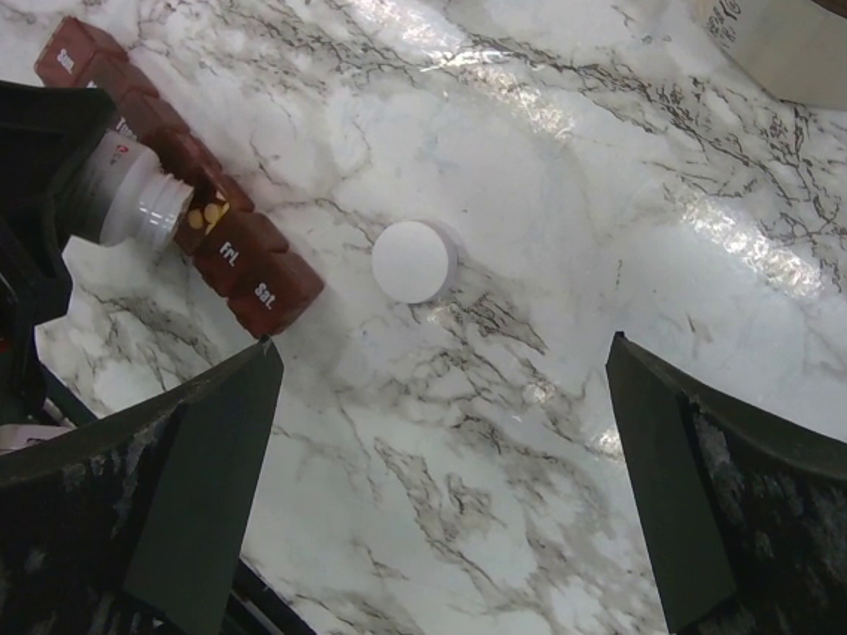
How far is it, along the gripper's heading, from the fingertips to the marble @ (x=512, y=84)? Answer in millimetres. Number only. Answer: 155
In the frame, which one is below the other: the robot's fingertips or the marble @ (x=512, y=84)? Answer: the robot's fingertips
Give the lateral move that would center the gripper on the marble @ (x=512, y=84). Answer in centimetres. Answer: 3 right
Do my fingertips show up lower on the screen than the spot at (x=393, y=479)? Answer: no
